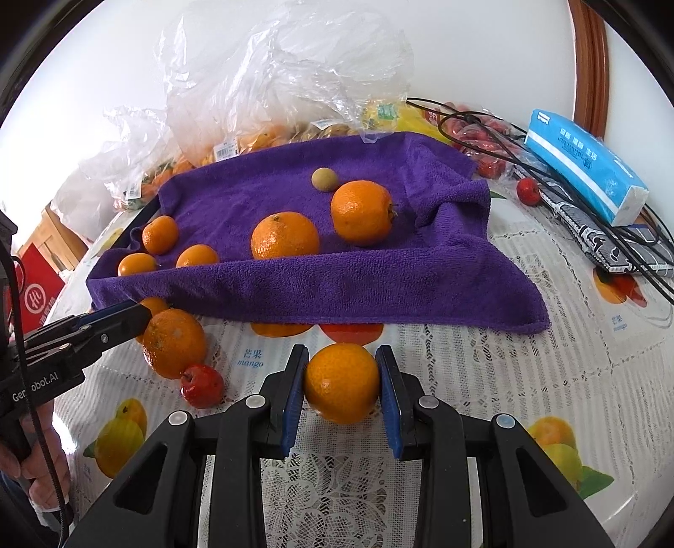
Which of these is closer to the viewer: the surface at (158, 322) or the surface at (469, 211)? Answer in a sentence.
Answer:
Of the two, the surface at (158, 322) and the surface at (469, 211), the one nearest the camera is the surface at (158, 322).
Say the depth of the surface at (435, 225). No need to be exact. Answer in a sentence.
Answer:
The camera sees the surface at (435, 225) at a depth of 6 inches.
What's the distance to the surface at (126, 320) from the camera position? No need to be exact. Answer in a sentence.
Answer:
Seen from the camera, the surface at (126, 320) lies at a depth of 4 inches.
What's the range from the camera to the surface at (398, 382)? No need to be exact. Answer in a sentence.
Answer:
The camera is separated from the surface at (398, 382) by 3 inches.
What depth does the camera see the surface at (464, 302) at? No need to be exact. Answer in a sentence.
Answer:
The surface at (464, 302) appears at a camera distance of 5 inches.
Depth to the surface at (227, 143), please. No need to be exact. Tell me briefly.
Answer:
The surface at (227, 143) sits 13 inches from the camera.
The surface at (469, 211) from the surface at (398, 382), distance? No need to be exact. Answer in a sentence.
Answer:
The distance separating the surface at (469, 211) and the surface at (398, 382) is roughly 5 inches.
